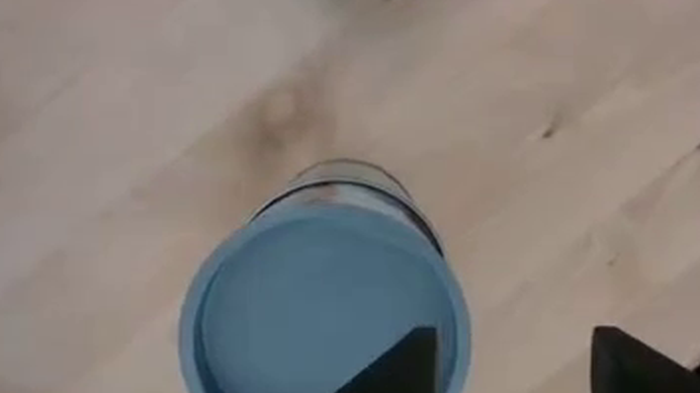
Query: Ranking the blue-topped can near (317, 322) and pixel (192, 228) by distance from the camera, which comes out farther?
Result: pixel (192, 228)
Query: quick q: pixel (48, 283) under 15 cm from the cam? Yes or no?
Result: no
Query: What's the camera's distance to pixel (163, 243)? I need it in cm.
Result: 29.4 cm
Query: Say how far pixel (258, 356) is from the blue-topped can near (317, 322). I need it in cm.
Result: 1.6 cm
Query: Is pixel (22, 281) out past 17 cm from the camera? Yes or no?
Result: yes
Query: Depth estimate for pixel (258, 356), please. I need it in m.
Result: 0.156 m
